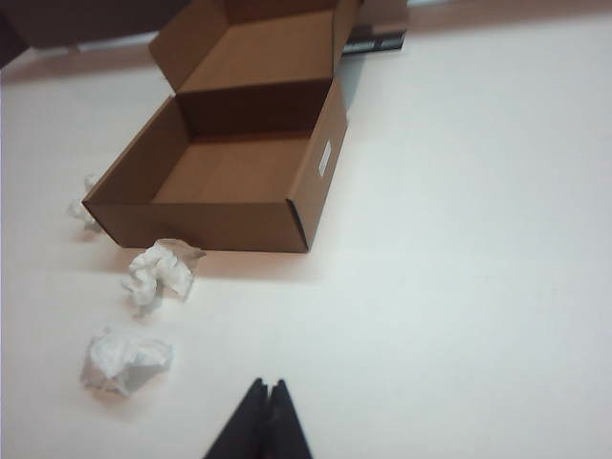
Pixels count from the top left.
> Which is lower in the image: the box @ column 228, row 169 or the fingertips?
In the image, the fingertips appear lower than the box @ column 228, row 169.
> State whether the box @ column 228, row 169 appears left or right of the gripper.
left
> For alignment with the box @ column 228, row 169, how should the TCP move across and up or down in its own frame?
It's 9.0cm to the left and 11.3cm down.
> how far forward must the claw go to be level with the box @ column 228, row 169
37.6cm in the pointing direction.
